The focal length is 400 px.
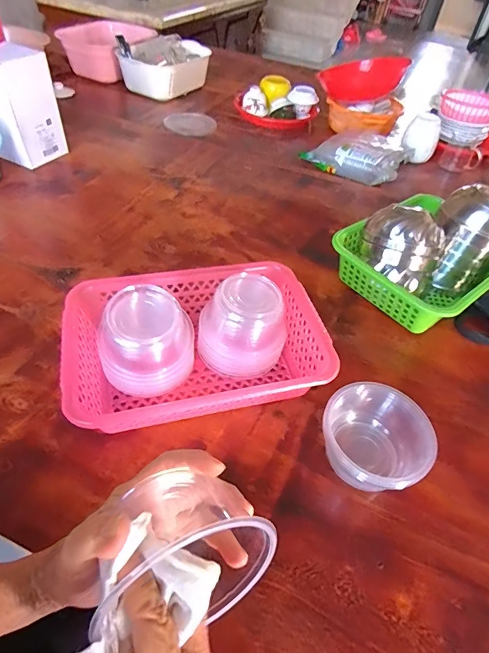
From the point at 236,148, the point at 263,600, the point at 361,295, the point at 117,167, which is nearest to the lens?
the point at 263,600

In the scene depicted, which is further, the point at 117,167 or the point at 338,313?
the point at 117,167

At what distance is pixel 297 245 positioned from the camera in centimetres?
74.6

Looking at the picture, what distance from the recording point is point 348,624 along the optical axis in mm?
359

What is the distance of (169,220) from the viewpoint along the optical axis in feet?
2.511

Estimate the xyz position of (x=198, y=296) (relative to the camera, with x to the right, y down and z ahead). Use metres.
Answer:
(-0.067, -0.043, 0.573)

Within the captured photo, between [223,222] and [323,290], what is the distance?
0.844 ft

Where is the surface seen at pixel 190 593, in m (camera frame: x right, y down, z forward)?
(-0.029, 0.146, 0.216)

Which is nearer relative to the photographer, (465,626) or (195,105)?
(465,626)

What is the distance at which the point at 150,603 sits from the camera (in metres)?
0.213

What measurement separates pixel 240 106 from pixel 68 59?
61.6cm

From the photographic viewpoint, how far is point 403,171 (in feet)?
3.250

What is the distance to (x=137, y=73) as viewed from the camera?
1.229 meters

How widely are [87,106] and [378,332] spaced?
1.168m

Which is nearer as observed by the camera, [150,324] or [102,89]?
[150,324]

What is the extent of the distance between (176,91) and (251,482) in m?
1.241

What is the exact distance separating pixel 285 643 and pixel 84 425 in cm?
26.6

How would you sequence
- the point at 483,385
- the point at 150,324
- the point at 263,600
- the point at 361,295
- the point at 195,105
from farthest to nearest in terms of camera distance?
the point at 195,105
the point at 361,295
the point at 483,385
the point at 150,324
the point at 263,600

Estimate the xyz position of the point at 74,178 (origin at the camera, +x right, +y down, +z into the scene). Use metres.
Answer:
(-0.362, -0.316, 0.844)

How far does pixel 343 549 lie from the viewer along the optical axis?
0.398 m

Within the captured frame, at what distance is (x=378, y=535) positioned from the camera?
1.341 feet

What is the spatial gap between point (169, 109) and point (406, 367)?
105.3 cm

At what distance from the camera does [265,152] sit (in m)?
1.020
